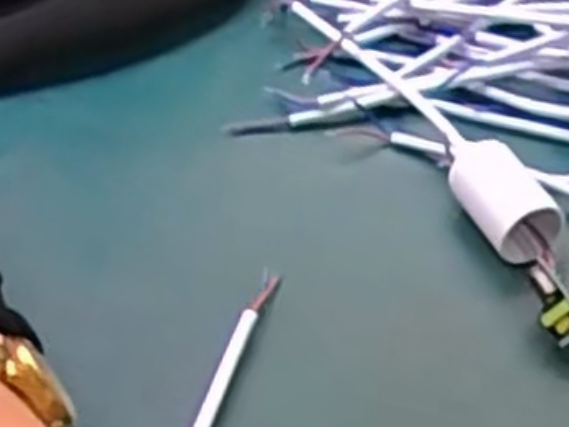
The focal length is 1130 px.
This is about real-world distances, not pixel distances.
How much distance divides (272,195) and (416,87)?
0.08 metres

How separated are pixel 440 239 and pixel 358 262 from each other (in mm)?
34

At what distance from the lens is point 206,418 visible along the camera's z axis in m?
0.40

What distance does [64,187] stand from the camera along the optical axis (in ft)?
1.62

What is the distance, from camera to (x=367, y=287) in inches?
17.13

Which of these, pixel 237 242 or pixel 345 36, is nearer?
pixel 237 242

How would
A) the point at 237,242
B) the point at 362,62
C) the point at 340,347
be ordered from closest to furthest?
the point at 340,347
the point at 237,242
the point at 362,62

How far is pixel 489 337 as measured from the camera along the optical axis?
0.41m

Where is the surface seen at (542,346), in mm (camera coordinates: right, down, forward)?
(91, 47, 397)

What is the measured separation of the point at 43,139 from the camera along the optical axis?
1.668 ft

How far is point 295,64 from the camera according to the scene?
528 millimetres

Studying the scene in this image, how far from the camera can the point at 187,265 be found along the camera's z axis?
464mm

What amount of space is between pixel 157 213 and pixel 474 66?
0.16 meters

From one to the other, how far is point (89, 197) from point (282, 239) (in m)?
0.09

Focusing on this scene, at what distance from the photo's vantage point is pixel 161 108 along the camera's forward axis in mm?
516

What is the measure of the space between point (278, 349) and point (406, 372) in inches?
1.89

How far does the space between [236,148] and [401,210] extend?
0.08m

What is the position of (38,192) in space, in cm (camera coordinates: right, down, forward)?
(-10.4, -0.9, 49.3)

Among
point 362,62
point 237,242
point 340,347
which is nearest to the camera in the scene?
point 340,347

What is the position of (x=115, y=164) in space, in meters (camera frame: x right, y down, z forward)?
(-0.073, -0.022, 0.500)

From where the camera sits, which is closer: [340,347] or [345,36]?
[340,347]

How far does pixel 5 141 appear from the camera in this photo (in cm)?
50.6
